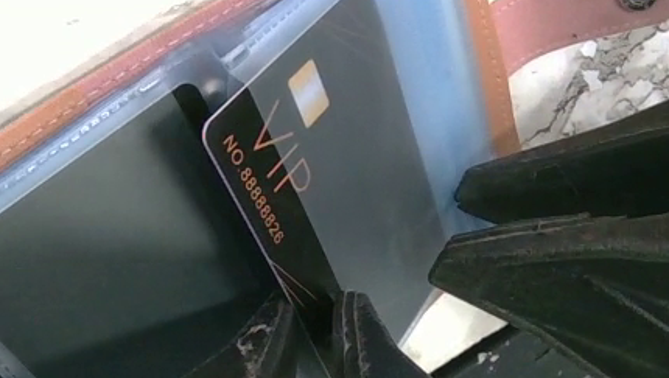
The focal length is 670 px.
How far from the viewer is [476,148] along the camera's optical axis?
0.627 ft

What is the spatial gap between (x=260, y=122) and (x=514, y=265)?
68 mm

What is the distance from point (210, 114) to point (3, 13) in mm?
37

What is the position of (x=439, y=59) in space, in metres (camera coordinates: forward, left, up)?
(0.172, -0.027, 0.033)

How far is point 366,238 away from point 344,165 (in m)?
0.020

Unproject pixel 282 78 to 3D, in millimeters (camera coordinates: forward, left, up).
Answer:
(127, 10, 20)

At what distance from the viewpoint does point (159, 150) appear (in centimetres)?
12.6

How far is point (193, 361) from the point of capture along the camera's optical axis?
0.139 m

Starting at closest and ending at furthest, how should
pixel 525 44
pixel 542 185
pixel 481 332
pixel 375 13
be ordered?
pixel 375 13 < pixel 542 185 < pixel 525 44 < pixel 481 332

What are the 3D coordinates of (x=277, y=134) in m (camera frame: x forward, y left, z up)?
(0.128, 0.011, 0.010)

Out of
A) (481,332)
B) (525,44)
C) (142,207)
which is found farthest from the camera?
(481,332)

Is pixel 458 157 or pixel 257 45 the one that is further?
pixel 458 157

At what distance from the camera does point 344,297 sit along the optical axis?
138 millimetres

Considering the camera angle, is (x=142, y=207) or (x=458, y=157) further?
(x=458, y=157)

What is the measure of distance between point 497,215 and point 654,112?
48 millimetres

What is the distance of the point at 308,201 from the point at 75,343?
0.168ft

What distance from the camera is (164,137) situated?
12.6cm

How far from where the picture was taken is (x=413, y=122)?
164mm

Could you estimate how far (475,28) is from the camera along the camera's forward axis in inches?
7.09

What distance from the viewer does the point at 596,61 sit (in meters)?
0.222

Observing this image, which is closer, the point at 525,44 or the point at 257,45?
the point at 257,45

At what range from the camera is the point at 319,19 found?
0.447 ft
